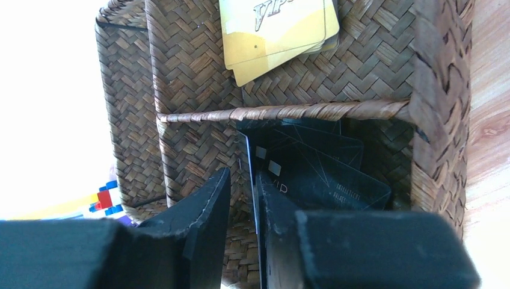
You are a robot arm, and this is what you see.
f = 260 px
The side-to-side move that centers the gripper on the woven tray near (289, 111) is 20 mm right.
The woven tray near (289, 111) appears at a camera distance of 97 mm.
